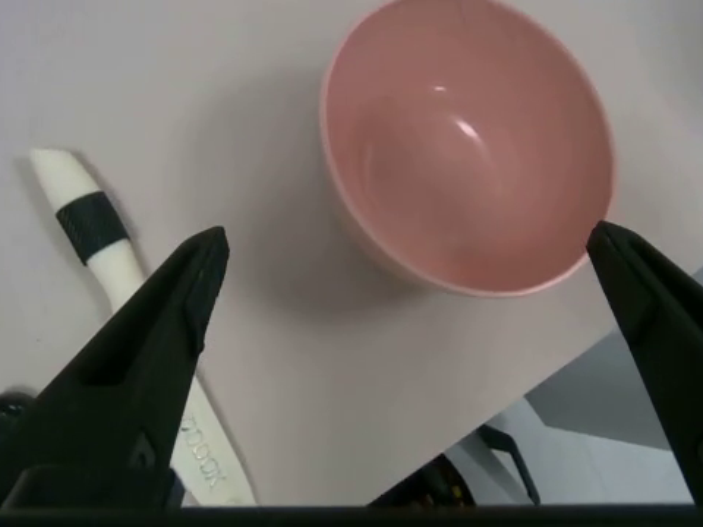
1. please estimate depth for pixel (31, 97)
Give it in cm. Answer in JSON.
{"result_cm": 24.6}
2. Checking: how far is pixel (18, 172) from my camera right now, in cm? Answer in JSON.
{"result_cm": 23.6}
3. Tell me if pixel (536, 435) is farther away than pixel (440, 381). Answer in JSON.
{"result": true}
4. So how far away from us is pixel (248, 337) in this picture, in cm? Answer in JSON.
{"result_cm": 24.5}
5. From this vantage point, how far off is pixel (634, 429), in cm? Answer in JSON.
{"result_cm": 77.6}
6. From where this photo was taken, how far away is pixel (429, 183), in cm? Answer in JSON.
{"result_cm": 28.2}
